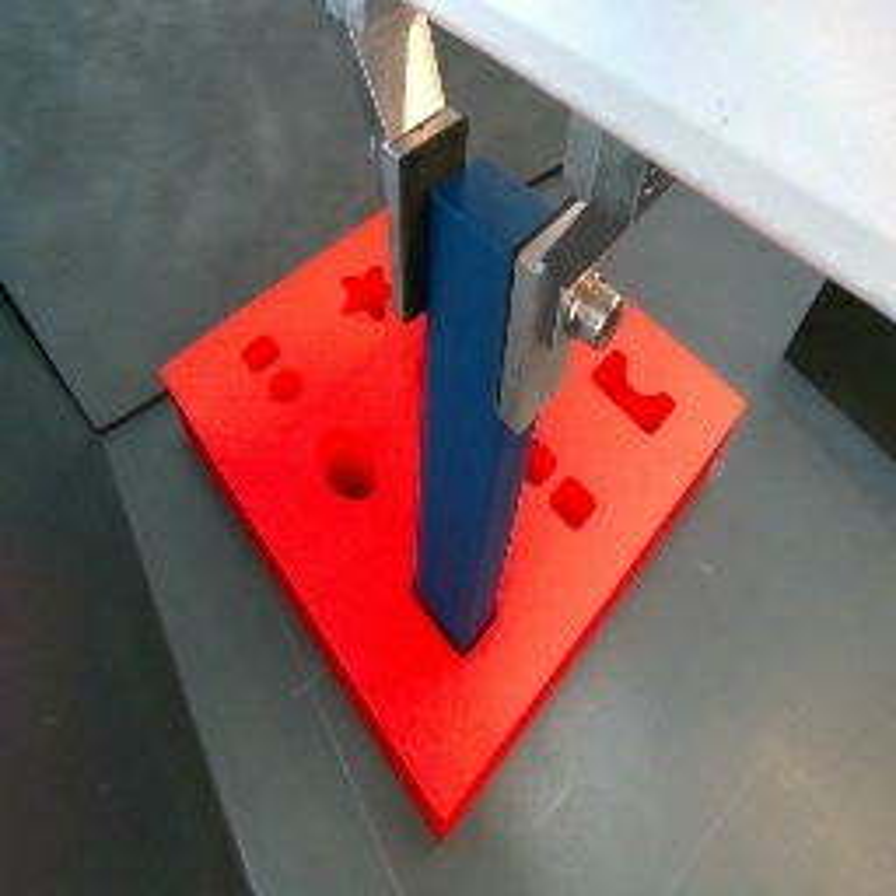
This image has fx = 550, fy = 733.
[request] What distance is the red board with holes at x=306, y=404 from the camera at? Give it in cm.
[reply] roughly 29.2 cm
